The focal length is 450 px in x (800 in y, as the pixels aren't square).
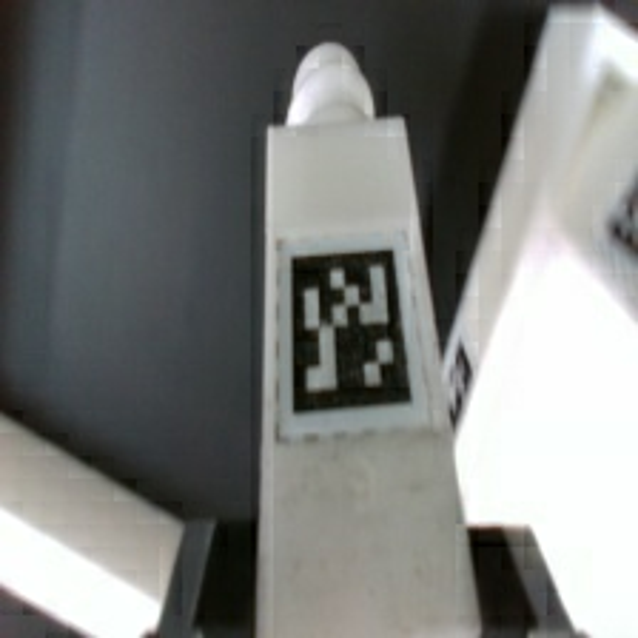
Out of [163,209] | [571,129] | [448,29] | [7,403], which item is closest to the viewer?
[571,129]

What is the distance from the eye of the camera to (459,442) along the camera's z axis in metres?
0.153

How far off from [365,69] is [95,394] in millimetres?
135

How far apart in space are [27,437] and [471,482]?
0.188m

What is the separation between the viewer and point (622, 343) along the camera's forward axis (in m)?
0.170

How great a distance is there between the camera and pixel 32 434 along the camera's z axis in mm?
196

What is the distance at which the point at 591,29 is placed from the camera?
12.6cm

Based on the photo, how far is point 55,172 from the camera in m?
0.174

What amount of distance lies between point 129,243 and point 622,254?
0.183 metres

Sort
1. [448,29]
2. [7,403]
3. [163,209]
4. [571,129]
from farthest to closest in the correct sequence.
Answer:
[7,403] > [163,209] > [448,29] > [571,129]

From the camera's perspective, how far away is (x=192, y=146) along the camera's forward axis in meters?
0.169

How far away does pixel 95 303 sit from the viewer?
0.602ft

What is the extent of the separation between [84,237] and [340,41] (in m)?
0.109

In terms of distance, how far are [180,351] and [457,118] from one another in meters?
0.119

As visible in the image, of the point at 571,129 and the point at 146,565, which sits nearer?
the point at 571,129

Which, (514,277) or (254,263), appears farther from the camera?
(254,263)

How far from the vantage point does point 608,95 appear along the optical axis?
5.76 inches

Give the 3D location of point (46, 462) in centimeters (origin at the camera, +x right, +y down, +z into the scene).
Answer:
(-11.7, 3.5, 19.1)

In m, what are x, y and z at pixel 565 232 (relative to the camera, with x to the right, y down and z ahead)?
(0.087, -0.017, 0.163)

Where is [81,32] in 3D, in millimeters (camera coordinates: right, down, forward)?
(-87, -57, 163)

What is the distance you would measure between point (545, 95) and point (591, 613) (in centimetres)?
13.0

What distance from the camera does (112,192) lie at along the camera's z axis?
17.4 centimetres
